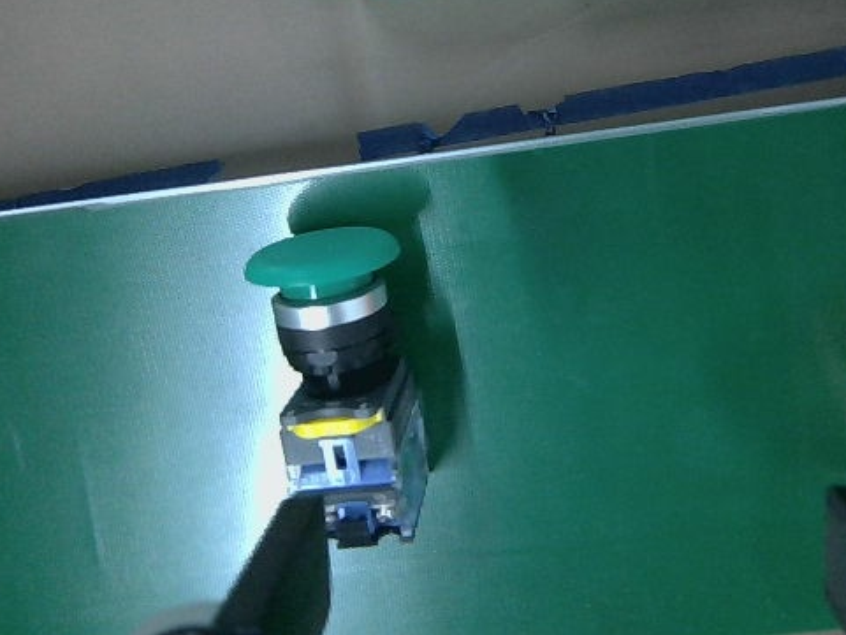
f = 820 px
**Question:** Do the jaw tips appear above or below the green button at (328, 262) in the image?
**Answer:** Below.

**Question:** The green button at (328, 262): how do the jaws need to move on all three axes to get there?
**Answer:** Left 58mm / up 40mm / forward 50mm.

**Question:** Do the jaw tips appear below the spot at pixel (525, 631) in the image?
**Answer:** No.

